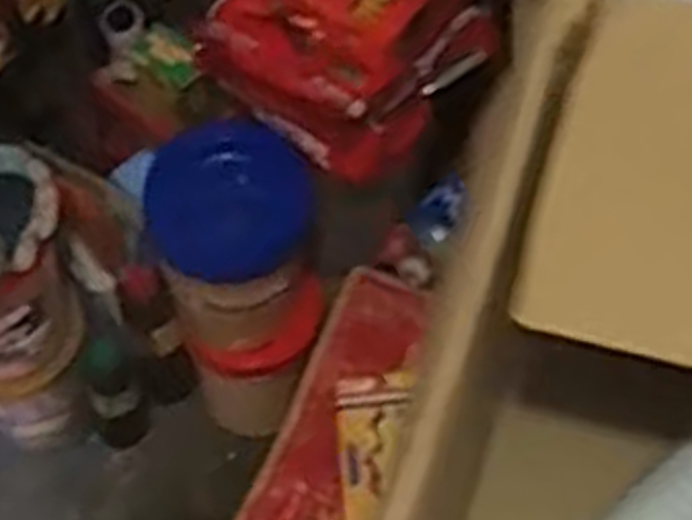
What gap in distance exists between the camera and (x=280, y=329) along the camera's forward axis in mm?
1395

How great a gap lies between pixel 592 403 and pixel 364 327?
0.283 metres

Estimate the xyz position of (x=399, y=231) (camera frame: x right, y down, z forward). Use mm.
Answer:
(53, -28, 1324)

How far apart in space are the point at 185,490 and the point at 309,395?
372mm

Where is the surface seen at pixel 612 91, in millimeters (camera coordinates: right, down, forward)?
(141, -89, 716)

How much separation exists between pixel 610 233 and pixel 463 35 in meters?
0.622

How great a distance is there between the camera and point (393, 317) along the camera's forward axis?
4.171 ft

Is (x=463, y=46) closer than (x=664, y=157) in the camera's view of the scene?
No

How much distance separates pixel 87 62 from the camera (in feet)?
4.596

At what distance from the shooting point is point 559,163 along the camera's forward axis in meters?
0.704

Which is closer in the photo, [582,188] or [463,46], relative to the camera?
[582,188]

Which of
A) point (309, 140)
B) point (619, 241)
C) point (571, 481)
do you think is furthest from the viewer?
point (309, 140)

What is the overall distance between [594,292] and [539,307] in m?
0.028

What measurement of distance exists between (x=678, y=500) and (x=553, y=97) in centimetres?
38.5

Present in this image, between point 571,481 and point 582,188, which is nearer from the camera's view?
point 582,188

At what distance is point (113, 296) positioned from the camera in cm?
141.9

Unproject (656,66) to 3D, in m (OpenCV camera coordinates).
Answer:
(0.163, -0.101, 0.716)

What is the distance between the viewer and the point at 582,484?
1044 mm

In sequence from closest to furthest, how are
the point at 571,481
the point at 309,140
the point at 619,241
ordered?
the point at 619,241, the point at 571,481, the point at 309,140

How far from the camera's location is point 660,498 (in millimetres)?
982

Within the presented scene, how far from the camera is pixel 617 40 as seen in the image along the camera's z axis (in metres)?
0.732

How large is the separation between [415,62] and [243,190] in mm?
220

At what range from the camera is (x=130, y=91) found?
1299 millimetres
